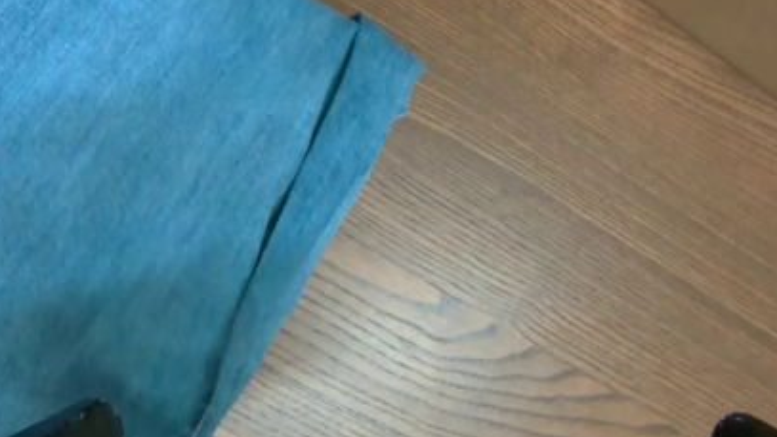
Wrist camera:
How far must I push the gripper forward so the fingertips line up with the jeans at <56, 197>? about 18.9 cm
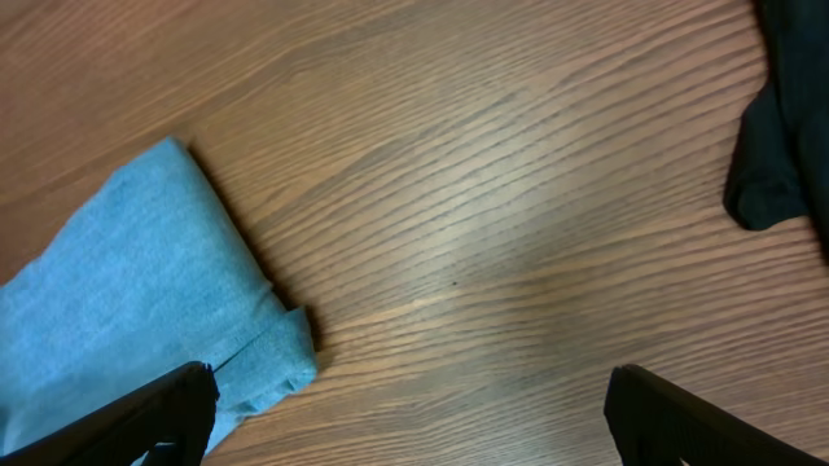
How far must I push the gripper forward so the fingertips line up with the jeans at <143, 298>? about 19.4 cm
